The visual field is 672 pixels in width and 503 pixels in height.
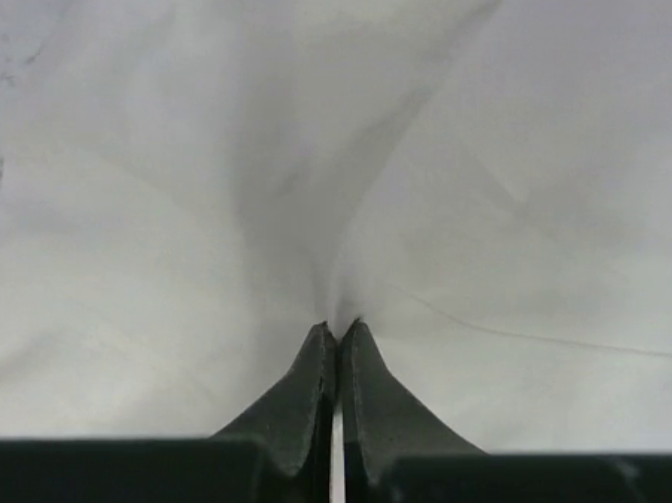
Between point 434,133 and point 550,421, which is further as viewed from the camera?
point 550,421

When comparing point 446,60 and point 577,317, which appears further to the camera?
point 577,317

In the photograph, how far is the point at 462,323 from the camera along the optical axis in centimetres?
18.4

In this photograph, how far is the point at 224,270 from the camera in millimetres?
177

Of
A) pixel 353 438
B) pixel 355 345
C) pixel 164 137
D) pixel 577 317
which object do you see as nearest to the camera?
pixel 353 438

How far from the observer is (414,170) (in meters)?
0.170

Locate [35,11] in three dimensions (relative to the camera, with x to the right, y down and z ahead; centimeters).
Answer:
(-7.7, -6.1, 15.0)

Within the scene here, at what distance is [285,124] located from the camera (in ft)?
0.541

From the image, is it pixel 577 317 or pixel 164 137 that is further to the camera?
pixel 577 317

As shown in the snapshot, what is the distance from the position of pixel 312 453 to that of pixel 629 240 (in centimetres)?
14.3

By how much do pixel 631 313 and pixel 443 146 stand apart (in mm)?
83

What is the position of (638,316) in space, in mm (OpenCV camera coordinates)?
(97, 21, 184)

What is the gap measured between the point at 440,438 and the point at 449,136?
0.353 ft

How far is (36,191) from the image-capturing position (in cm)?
16.7

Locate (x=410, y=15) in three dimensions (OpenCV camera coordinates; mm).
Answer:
(20, -63, 157)

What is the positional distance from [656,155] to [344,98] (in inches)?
3.63

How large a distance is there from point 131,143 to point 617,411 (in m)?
0.175

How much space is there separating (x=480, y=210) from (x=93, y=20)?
11.7 centimetres

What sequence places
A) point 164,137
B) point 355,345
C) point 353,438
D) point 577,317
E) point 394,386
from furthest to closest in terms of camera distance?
point 577,317
point 164,137
point 355,345
point 394,386
point 353,438

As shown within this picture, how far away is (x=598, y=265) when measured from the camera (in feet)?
0.585

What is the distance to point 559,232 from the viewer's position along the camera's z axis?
17.5cm

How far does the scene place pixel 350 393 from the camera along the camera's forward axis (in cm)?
9.8

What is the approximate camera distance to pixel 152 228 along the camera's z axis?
0.561 feet
